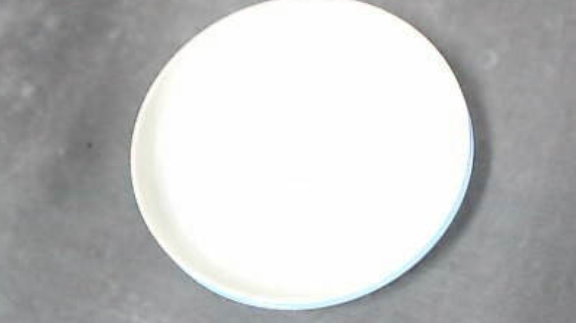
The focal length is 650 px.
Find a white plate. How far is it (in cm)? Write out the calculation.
Location: (303, 153)
Opposite edges: (151, 234), (453, 71)
Size in the image = sqrt((453 - 151)^2 + (234 - 71)^2) = 343 px
Real size ≈ 20.5 cm
Depth = focal length * real size / size in the image = 650 * 20.5 / 343 = 38.8 cm
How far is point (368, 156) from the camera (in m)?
0.408
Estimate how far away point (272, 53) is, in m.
0.447
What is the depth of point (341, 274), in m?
0.371
